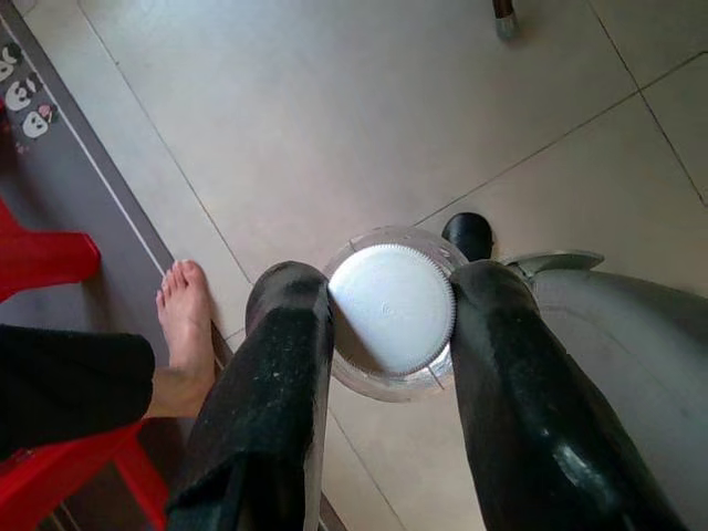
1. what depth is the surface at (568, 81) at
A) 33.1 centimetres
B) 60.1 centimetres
B
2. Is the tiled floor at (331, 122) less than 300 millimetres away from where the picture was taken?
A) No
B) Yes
A
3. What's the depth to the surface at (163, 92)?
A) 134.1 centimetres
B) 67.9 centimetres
B
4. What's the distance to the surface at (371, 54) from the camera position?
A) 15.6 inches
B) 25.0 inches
B
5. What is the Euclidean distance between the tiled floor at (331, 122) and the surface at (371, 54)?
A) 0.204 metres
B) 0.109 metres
B
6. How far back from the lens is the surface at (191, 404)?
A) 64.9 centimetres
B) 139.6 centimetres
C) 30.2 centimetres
A
